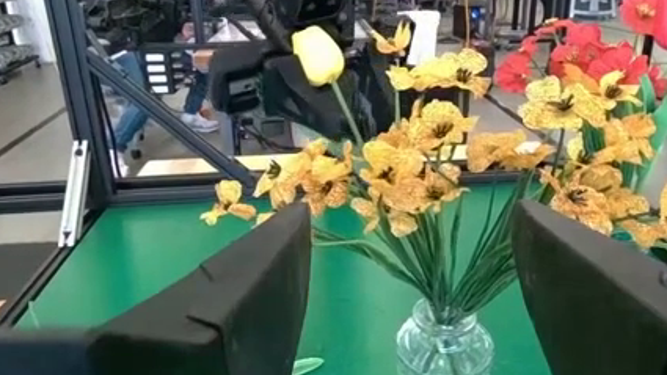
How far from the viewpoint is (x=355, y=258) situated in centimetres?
62.9

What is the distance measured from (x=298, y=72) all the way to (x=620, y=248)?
1.105ft

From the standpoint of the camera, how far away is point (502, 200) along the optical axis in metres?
0.748

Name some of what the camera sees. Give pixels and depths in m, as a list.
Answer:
- yellow bud [320,54]: 0.389 m

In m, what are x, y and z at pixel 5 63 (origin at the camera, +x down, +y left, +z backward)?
(-1.280, 3.368, -5.255)

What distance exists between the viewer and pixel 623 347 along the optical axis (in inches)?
2.73

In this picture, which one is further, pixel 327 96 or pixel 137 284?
pixel 137 284

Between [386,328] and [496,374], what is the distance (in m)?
0.111

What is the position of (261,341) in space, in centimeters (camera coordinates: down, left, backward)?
(2.1, 1.0, -7.4)

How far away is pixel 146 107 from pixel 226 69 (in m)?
0.402

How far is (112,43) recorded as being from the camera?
2.005m

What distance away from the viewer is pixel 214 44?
2.132m

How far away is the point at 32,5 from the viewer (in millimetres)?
5408

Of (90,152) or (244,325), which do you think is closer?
(244,325)

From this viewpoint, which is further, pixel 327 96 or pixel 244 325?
pixel 327 96

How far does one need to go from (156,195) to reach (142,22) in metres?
1.586

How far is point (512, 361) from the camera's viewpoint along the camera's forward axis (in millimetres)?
464

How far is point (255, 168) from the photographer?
0.887 metres
